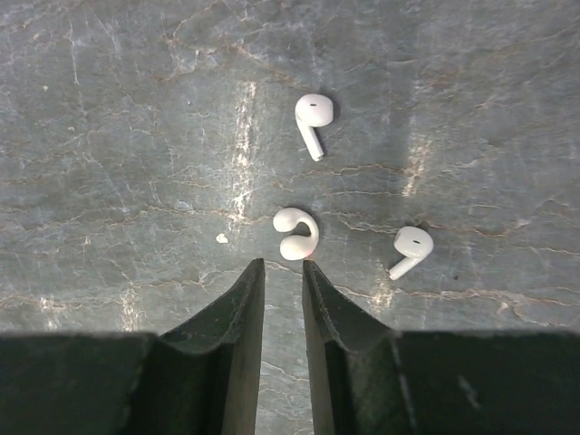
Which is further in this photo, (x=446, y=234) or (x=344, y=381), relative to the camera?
(x=446, y=234)

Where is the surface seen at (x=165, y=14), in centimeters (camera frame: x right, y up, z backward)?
(-6.2, 10.3, -17.7)

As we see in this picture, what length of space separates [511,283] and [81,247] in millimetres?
261

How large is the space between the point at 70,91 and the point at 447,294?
24.1 centimetres

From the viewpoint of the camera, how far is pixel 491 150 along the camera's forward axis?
0.162m

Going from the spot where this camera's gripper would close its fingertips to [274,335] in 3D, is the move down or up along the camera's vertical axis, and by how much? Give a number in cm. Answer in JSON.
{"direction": "down", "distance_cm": 5.3}

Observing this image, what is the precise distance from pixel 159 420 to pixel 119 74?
204 mm

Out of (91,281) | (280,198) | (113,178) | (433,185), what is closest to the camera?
(433,185)

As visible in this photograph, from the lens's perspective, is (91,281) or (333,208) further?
(91,281)

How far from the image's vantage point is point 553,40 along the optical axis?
14.4cm

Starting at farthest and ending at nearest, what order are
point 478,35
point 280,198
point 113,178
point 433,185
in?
1. point 113,178
2. point 280,198
3. point 433,185
4. point 478,35

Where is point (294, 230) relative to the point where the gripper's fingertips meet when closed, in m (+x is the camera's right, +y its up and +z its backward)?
(0.006, 0.014, -0.047)

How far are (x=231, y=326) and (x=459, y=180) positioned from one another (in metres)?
0.136

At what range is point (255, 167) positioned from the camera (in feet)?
0.627

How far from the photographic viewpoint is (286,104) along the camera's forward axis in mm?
177

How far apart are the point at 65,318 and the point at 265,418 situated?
0.543 feet

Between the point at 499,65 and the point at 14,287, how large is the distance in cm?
34.2

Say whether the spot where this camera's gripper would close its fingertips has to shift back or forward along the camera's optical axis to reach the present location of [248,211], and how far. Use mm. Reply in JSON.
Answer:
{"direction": "forward", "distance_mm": 51}

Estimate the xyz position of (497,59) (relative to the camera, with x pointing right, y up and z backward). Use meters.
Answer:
(0.090, 0.068, -0.150)

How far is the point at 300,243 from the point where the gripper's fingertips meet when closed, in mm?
42

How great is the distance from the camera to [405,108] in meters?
0.165

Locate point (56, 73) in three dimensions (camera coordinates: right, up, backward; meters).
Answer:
(-0.133, 0.083, -0.202)

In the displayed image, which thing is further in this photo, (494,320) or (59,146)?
(59,146)

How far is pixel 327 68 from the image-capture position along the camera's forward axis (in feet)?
0.548

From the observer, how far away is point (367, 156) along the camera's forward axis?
6.91 inches

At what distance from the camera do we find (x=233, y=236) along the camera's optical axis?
0.208 m

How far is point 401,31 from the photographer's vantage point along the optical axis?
15.5 cm
